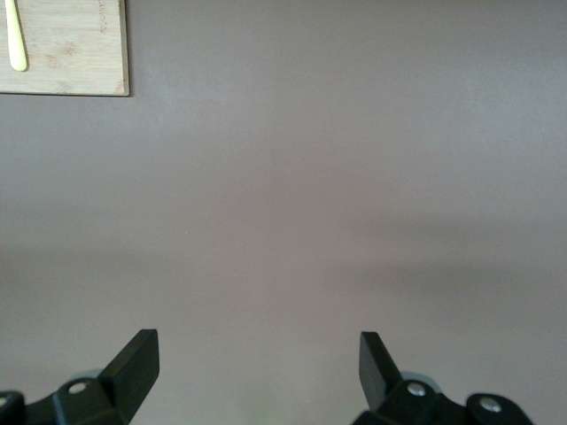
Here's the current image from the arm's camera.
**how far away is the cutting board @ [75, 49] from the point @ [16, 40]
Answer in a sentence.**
A straight line from the point @ [16, 40] to the cutting board @ [75, 49] would be 8.7 centimetres long.

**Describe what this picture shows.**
Two black gripper fingers reach in from the bottom of the view over a mostly bare grey surface, with part of a light wooden board and a pale yellow-green handle-like object in the top left corner.

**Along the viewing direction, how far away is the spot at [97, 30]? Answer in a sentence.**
The camera sees the spot at [97, 30] at a depth of 50.9 centimetres.

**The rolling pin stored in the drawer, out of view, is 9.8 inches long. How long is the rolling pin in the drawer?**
The rolling pin is 9.8 inches long.

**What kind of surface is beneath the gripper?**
It is a smooth, plain grey surface, likely a tabletop.

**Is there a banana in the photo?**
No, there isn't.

